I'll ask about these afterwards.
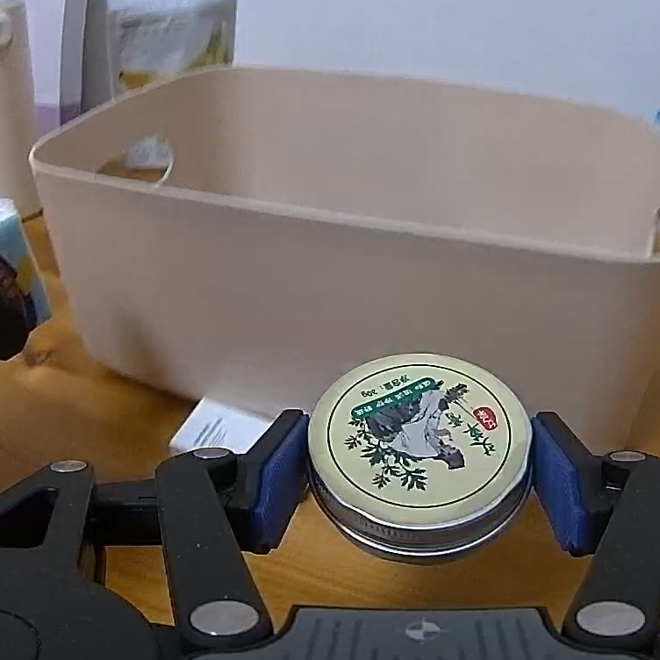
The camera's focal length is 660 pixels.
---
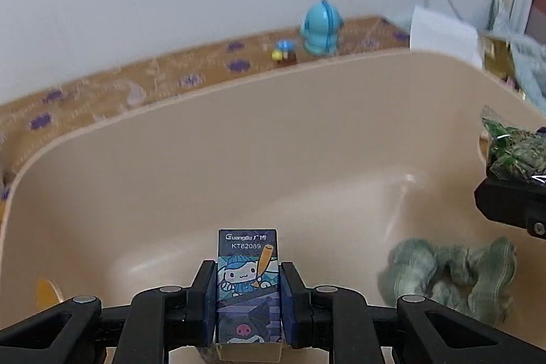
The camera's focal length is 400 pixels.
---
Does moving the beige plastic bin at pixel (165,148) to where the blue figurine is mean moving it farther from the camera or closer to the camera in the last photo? farther
